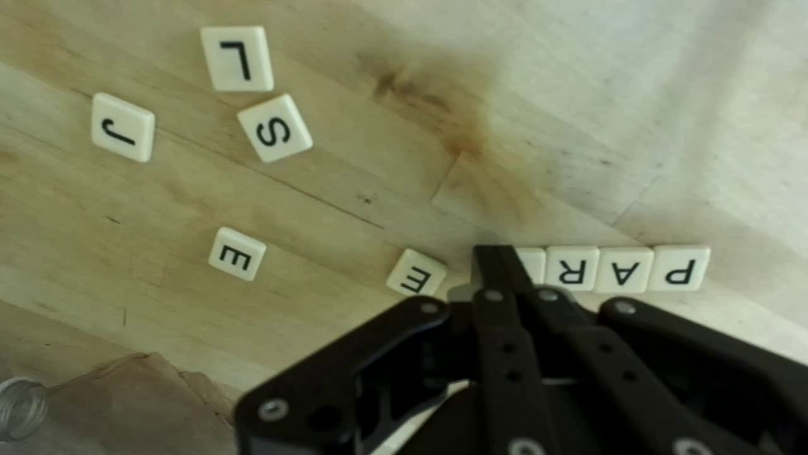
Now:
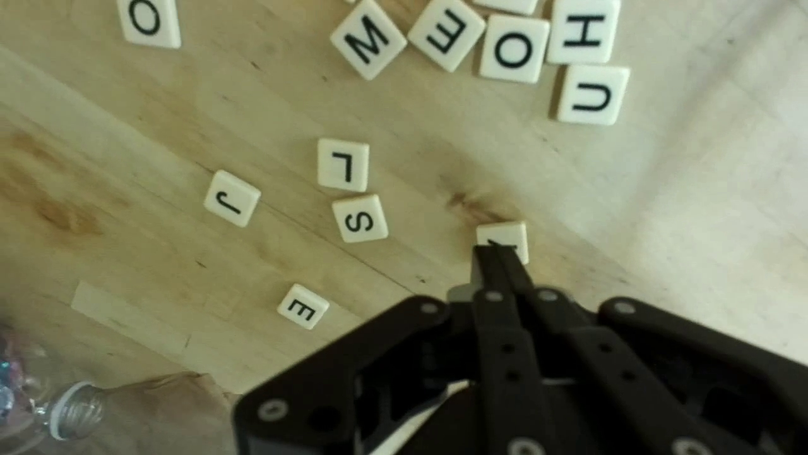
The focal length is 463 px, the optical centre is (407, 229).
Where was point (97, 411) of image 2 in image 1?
[40, 409]
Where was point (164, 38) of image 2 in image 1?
out of view
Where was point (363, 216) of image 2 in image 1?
[277, 123]
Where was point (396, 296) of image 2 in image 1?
[344, 227]
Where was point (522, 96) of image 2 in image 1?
out of view
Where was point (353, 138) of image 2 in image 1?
[242, 21]
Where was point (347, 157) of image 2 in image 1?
[238, 45]
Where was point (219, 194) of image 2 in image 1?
[105, 123]
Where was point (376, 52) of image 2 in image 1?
out of view
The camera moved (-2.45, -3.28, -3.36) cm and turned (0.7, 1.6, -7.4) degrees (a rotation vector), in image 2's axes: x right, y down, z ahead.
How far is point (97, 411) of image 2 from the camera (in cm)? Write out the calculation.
In image 1: (40, 409)
Lens distortion: small
Without the rotation = (40, 409) rotated by (-0.7, -1.6, 7.4) degrees = (-4, 369)
Disparity in x = -4 - 97 = -101 px
Pixels from centre = -4 - 407 = -411 px
Depth = (focal length * move right - pixels from centre * move ahead) / disparity = (463 * (-2.45) - (-411) * (-3.36)) / (-101) = (-1134.35 - 1380.96) / (-101) = -2515.31 / (-101) = 24.9 cm
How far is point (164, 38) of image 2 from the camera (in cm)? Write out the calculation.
In image 1: out of view, so can't triangulate
Estimated depth ≈ 15.8 cm
